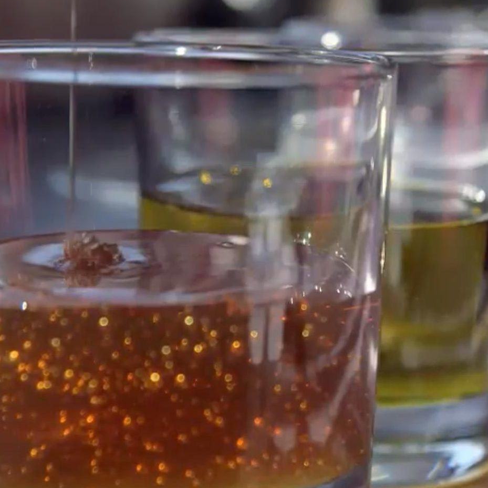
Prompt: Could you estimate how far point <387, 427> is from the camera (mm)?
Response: 342 mm.

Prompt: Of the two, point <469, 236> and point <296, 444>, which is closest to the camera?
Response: Pretty sure it's point <296, 444>.

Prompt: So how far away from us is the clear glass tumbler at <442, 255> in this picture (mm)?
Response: 345 mm from the camera.

